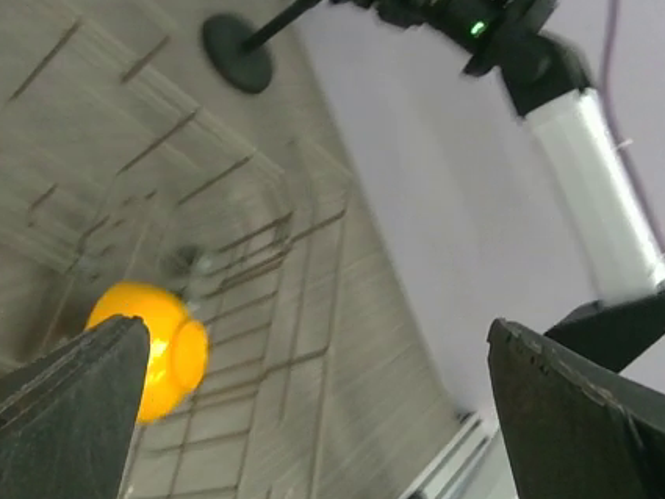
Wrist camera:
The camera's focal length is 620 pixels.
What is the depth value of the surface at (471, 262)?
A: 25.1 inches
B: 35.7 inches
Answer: B
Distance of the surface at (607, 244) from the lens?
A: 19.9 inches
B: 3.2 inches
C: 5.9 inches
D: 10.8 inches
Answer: A
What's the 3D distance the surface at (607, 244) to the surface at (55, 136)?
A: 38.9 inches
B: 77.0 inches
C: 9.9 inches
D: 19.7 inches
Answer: D
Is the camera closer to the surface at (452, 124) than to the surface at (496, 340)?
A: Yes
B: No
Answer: B
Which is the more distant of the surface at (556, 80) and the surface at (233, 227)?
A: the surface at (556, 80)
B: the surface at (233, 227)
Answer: B
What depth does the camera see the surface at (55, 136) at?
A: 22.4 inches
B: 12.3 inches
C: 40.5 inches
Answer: A
